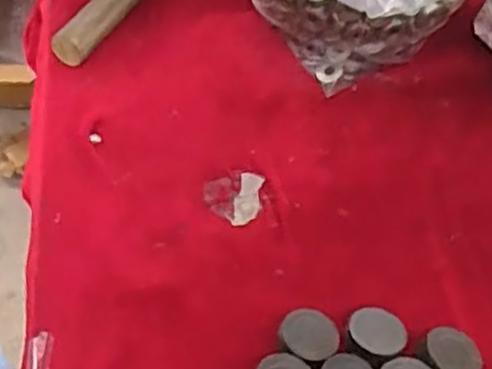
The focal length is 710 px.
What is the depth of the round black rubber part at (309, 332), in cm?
41.6
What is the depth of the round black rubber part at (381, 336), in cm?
41.9
